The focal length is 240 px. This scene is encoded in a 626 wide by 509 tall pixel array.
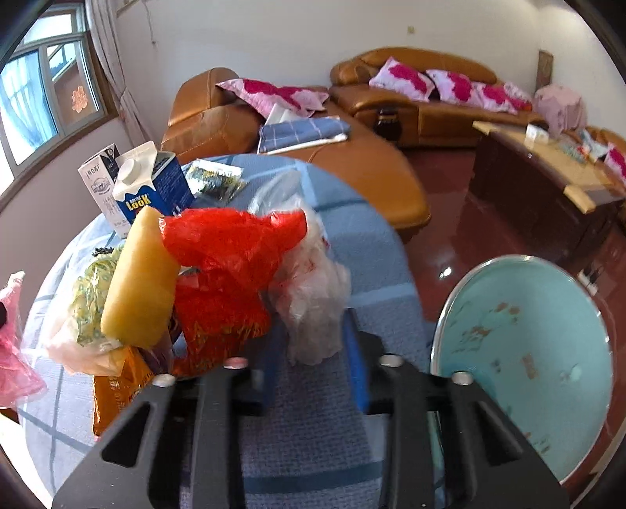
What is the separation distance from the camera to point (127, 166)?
205 millimetres

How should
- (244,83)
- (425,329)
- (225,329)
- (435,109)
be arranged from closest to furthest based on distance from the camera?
(225,329)
(425,329)
(244,83)
(435,109)

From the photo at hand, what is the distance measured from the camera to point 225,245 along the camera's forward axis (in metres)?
0.109

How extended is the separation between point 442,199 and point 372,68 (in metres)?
1.387

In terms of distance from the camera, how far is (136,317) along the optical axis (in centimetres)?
8.4

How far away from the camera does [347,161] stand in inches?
30.27

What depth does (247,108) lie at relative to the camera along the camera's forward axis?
3.524ft

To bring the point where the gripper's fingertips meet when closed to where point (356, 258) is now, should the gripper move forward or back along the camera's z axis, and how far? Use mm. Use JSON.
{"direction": "forward", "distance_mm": 50}

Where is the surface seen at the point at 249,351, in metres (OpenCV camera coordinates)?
(-0.023, 0.036, 0.085)

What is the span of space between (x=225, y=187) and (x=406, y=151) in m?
1.748

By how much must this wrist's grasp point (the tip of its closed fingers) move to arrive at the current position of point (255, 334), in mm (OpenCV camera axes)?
(-32, 7, 0)

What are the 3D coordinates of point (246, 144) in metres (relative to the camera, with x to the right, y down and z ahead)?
(-0.286, -0.507, 0.984)

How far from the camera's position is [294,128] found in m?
0.962

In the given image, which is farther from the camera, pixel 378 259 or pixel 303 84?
pixel 303 84

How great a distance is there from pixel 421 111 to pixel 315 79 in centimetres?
117.3

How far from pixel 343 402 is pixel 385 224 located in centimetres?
14.6

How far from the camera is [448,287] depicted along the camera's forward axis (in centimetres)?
84.4

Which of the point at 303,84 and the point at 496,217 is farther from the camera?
the point at 303,84

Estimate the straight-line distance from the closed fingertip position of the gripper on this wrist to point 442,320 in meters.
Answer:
0.096

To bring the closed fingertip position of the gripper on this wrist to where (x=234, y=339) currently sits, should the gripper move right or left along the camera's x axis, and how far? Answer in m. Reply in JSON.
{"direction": "left", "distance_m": 0.043}

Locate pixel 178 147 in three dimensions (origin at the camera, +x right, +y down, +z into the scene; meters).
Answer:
(-0.579, -0.483, 0.878)

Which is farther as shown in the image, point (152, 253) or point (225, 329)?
point (225, 329)

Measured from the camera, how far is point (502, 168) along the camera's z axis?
878 mm

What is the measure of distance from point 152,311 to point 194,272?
3.5cm

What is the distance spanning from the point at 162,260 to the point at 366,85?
2084mm

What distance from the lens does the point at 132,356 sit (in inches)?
3.45

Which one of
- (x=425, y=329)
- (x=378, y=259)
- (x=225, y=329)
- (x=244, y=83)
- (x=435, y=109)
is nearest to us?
(x=225, y=329)
